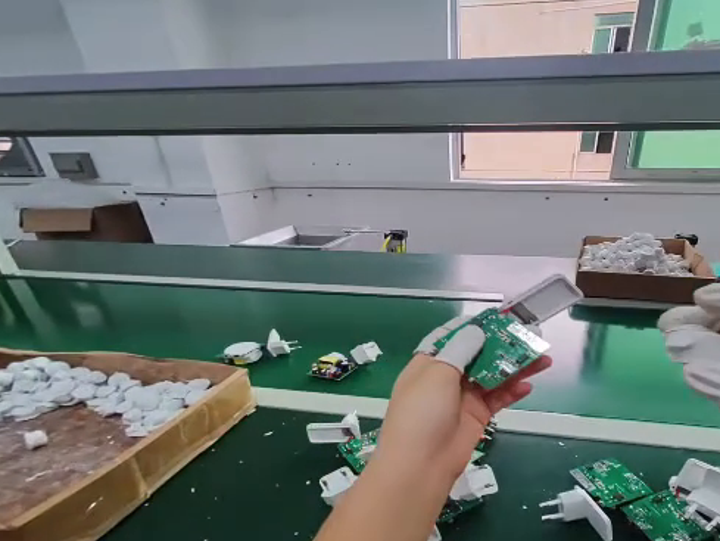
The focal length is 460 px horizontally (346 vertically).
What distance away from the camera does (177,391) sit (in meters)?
0.586

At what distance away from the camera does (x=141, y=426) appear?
1.814 ft

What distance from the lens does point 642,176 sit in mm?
2127

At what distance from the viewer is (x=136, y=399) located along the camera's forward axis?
0.596 meters

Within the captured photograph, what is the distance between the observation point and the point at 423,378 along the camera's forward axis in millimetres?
230

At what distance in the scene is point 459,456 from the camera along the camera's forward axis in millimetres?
219

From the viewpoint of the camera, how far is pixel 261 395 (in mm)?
599

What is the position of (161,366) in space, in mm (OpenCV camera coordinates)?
(-239, 162, 629)

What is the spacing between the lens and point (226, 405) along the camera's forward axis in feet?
1.704

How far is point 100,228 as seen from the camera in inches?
126.16

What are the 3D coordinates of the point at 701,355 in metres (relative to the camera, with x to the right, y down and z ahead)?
(0.118, 0.039, 0.137)
